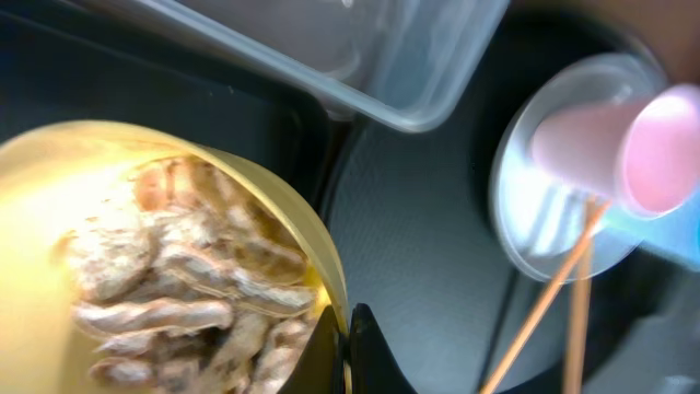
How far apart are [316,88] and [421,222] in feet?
0.43

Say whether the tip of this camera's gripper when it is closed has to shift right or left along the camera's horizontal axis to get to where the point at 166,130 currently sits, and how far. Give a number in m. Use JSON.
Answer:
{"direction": "left", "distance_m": 0.109}

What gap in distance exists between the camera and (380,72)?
0.23 metres

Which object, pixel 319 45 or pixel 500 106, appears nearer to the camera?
pixel 319 45

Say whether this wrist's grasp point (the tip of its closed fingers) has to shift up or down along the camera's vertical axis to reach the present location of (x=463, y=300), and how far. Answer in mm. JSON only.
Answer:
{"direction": "down", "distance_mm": 56}

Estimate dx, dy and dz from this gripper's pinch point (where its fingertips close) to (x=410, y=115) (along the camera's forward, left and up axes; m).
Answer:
(0.056, -0.027, 0.069)

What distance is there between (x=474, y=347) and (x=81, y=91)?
1.165ft

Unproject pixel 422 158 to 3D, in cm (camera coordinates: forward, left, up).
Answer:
(27.2, -5.5, 3.1)

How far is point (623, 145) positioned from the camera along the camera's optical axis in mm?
206

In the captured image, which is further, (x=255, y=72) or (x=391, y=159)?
(x=391, y=159)

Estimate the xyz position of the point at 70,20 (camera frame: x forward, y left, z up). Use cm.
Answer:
(18.7, 14.9, 9.5)

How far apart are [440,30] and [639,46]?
27.7 centimetres

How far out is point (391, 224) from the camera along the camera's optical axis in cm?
27.4

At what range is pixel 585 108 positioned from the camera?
256 millimetres

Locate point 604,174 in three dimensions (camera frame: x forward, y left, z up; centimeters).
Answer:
(22.0, -15.8, 1.5)

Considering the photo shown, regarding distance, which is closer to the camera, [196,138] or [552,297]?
[196,138]

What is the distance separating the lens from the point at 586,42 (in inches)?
11.49

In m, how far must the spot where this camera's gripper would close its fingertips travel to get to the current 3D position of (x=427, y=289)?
0.22

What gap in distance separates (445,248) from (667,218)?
167 millimetres

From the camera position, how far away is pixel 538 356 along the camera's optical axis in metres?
0.36

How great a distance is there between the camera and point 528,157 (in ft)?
0.98

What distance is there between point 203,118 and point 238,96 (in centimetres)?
2.5

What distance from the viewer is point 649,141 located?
0.718ft

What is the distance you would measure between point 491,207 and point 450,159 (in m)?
0.06

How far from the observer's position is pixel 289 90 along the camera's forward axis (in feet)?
0.76

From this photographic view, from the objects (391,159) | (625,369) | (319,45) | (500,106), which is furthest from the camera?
(625,369)

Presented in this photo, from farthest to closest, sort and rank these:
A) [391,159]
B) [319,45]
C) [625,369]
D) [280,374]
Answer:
[625,369] → [391,159] → [319,45] → [280,374]
